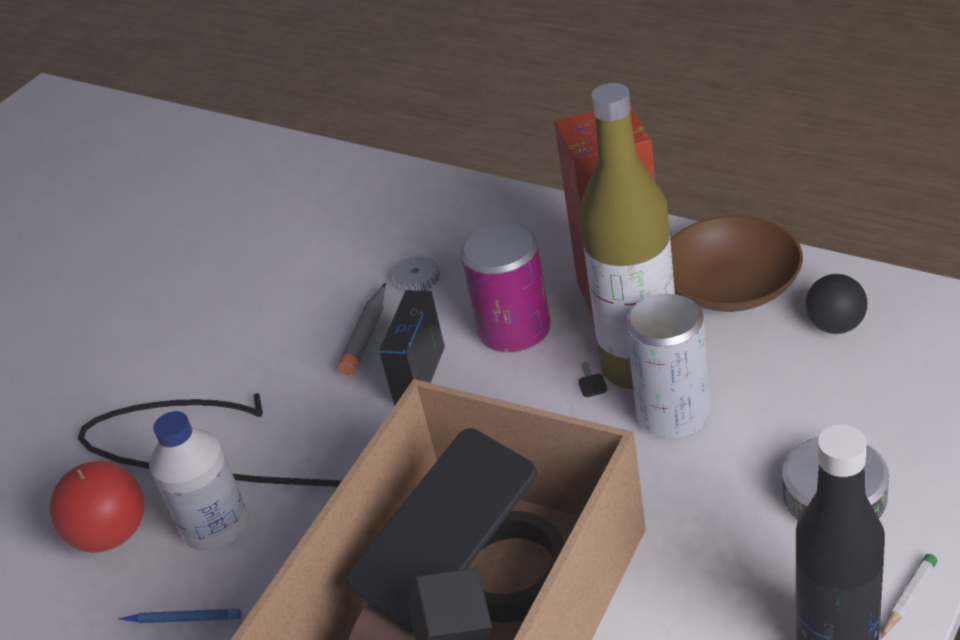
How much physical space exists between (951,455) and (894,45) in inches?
85.78

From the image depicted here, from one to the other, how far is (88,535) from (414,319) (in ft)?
1.15

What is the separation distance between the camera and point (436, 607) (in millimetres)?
951

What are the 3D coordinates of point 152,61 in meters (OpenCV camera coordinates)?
(-0.880, -0.695, 3.628)

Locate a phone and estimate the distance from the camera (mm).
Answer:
(442, 521), 1038 mm

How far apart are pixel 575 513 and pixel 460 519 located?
0.16 m

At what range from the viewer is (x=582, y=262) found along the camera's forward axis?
1318 millimetres

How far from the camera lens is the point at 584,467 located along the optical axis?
43.59 inches

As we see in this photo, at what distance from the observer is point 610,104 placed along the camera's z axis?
1.08 meters

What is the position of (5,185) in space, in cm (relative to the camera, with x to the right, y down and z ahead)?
(-60.2, -17.1, 171.3)

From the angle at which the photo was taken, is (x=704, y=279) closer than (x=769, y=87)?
Yes

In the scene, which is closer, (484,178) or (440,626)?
(440,626)

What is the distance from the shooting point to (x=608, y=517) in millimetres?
1043

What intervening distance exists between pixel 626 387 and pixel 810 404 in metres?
0.17

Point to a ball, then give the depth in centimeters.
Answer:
(836,303), 123.8 centimeters

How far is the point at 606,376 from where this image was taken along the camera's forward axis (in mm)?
1277

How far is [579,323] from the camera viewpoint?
1344 millimetres

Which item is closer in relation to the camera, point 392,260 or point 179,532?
point 179,532

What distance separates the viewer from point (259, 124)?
5.662ft
